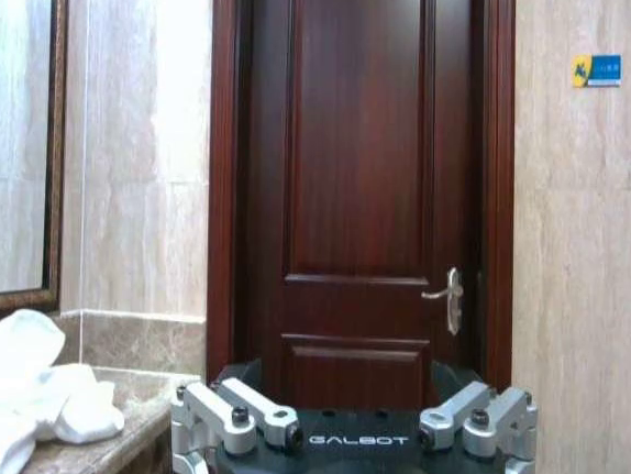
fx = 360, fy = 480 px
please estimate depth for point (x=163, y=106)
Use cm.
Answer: 107.7
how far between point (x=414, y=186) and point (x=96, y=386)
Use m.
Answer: 0.895
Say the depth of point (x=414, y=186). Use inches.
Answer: 42.5
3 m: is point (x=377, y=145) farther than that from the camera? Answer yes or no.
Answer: no
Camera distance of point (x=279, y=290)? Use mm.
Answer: 1112
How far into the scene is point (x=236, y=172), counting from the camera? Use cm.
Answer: 103.8
